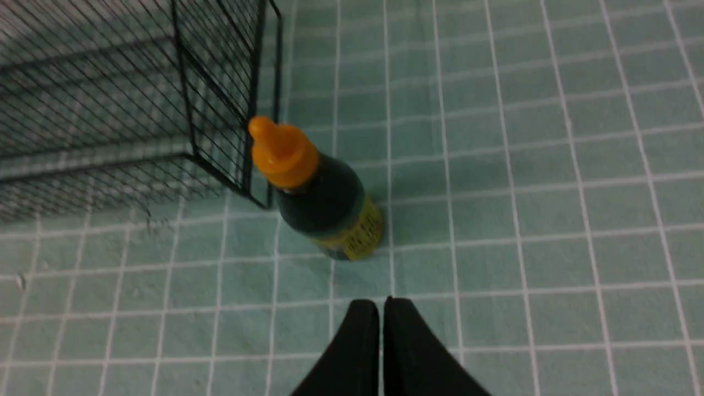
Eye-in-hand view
[request] What's farther from the viewpoint: the short bottle at (328,209) or the orange cap at (284,153)? Answer in a sentence.
[reply] The short bottle is the farther one.
[request] How wide must the gripper open to fit around the orange cap at (284,153), in m? Answer in a sentence.
[reply] I'd say 0.030 m.
